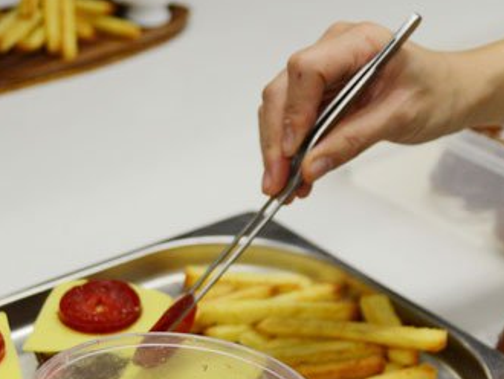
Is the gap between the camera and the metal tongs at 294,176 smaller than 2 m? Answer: Yes
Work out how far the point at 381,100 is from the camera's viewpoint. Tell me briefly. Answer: I'd say 0.880 m.
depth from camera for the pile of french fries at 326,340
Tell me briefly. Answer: Maybe 0.880 m.
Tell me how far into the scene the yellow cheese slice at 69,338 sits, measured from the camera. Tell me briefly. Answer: Depth: 0.855 m.
